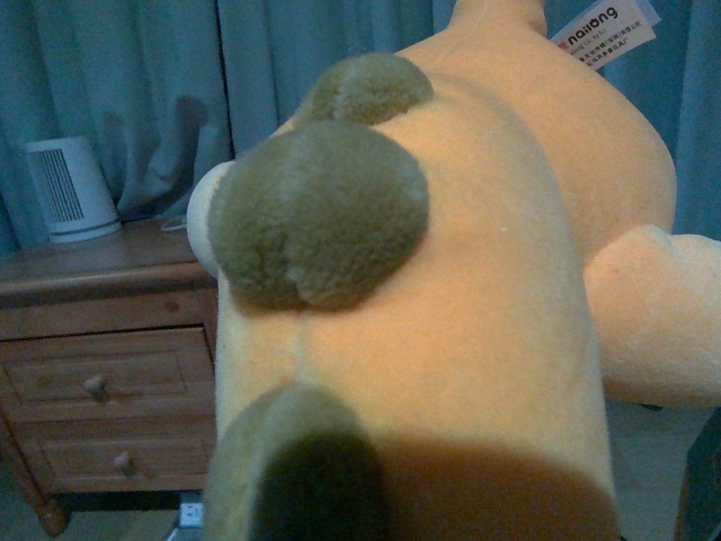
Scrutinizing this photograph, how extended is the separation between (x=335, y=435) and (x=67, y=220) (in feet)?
3.457

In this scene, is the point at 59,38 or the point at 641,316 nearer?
the point at 641,316

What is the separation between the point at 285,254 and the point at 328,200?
1.0cm

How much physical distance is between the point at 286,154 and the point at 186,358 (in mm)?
727

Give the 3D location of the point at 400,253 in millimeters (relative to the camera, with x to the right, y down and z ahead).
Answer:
(6, -3, 68)

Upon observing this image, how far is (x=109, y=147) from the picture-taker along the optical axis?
3.059 feet

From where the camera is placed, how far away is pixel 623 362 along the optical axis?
0.372 feet

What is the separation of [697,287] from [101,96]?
1050 mm

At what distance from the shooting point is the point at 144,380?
2.432 ft

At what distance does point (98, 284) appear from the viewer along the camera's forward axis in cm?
68.3

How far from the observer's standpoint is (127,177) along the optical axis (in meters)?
0.945

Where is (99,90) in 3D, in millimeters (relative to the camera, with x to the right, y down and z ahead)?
(-521, -370, 887)

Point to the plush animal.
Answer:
(495, 293)

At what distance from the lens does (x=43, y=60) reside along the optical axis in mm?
898

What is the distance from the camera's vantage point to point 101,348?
0.718 metres

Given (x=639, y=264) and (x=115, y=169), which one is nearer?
(x=639, y=264)

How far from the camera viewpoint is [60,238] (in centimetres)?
93.1

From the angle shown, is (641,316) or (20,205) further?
(20,205)
